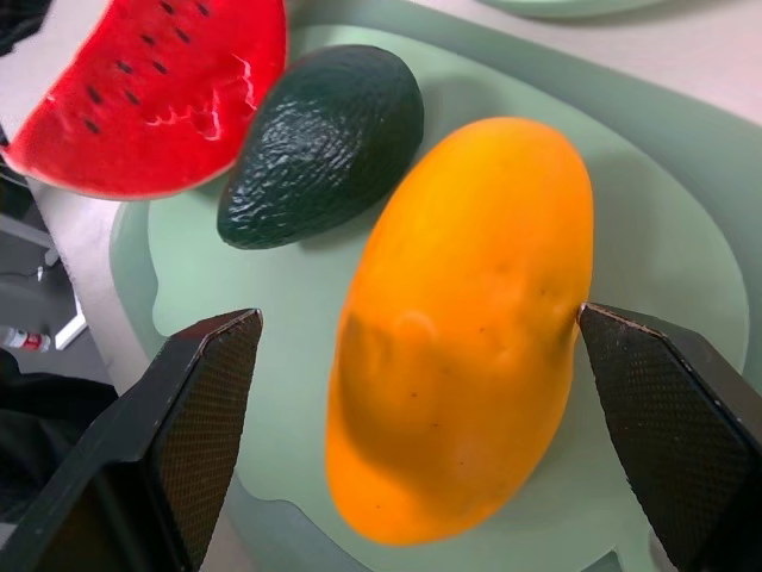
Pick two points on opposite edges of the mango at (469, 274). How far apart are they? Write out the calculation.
Actual size ≈ 9.6 cm
Endpoints: (418, 542), (500, 118)
Size in pixels = √((500 − 418)² + (542 − 118)²) = 432 px
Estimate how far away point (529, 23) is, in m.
0.182
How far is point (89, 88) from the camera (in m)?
0.196
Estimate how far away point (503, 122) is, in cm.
11.1
